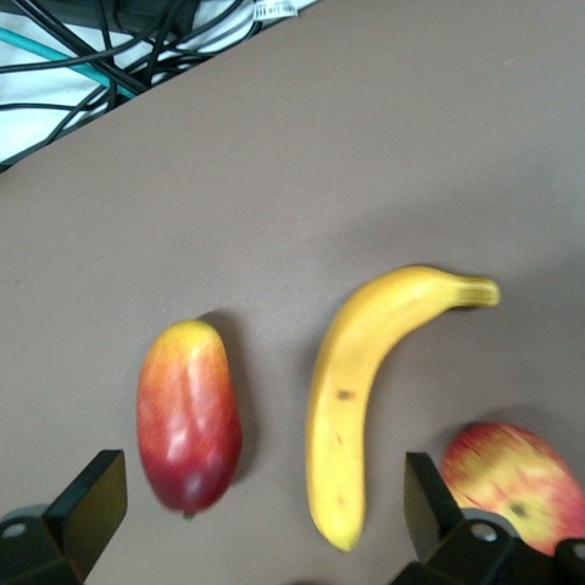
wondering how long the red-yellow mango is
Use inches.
4.5 inches
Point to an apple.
<516, 489>
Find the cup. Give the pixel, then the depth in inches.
not found
